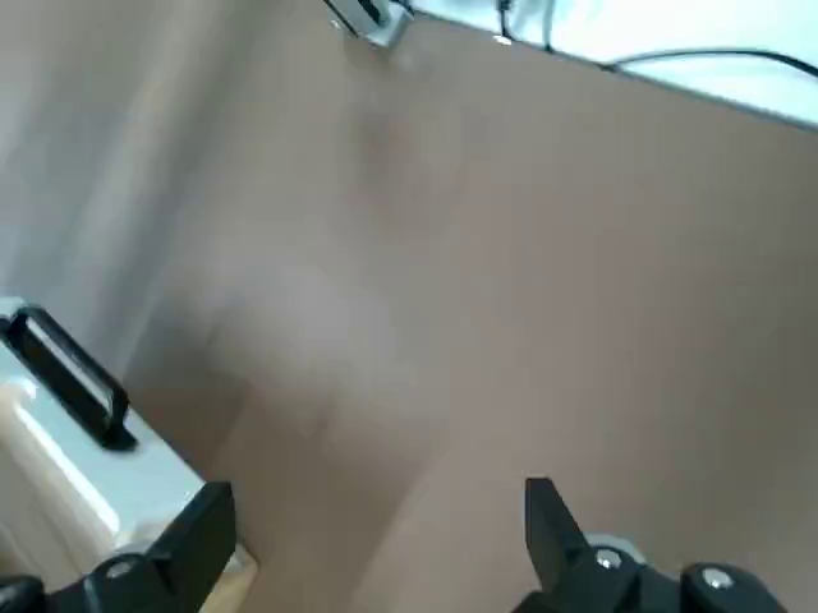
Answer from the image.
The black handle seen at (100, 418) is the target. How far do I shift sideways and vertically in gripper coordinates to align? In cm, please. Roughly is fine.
left 24 cm, then down 6 cm

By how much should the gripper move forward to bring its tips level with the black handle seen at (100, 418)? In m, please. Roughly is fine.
0.23 m

